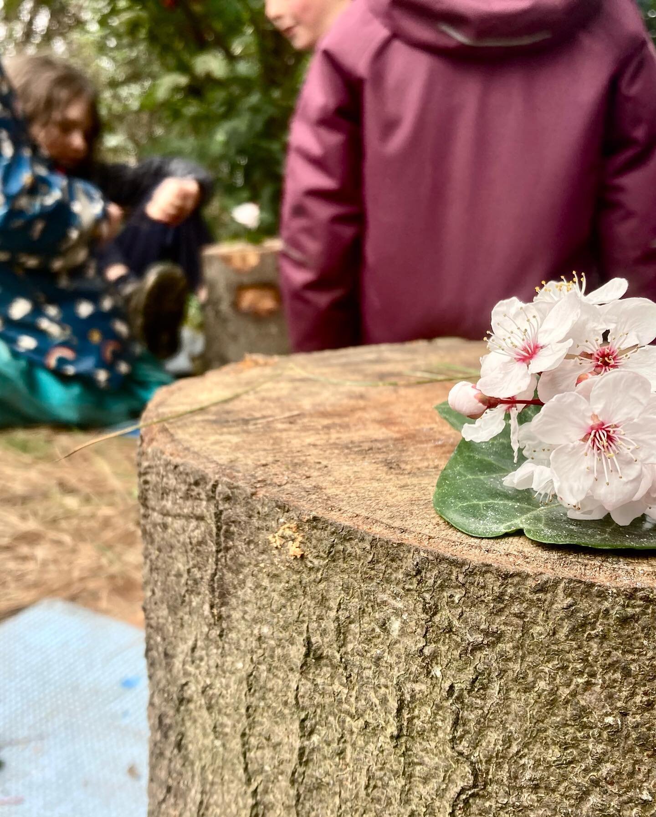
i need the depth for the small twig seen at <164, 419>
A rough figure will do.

approximately 47 centimetres

